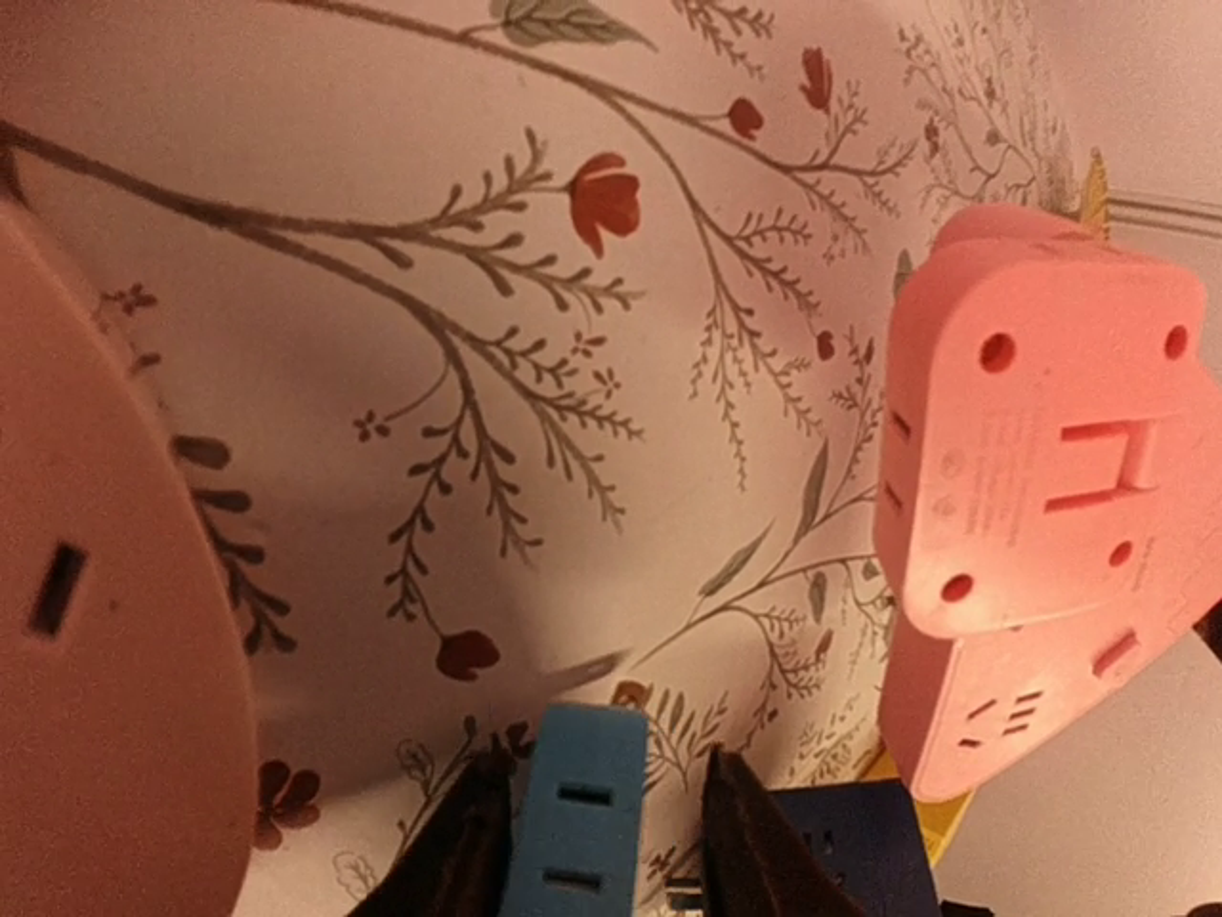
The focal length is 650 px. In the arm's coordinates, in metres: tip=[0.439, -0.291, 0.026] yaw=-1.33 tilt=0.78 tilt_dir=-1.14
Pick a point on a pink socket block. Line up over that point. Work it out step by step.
Pink socket block: at (1051, 514)
Going straight down, the gripper lands at: (518, 713)
Offset right in the image ≈ 0.052 m
Offset up in the image ≈ 0.042 m
Image right, in the arm's axes = (cos(yaw), sin(yaw)) = (cos(-1.33), sin(-1.33)) = (0.238, -0.971)
Image up, in the arm's axes = (-sin(yaw), cos(yaw)) = (0.971, 0.238)
Move = offset right × image right + offset up × image up = 0.052 × (0.238, -0.971) + 0.042 × (0.971, 0.238) = (0.053, -0.040) m
Goal = tip + move = (0.439, -0.291) + (0.053, -0.040) = (0.492, -0.331) m
Length of the move = √(0.053² + (-0.040)²) = 0.066 m
Lined up to begin with (within 0.02 m)? 0.066 ≥ 0.02, so no
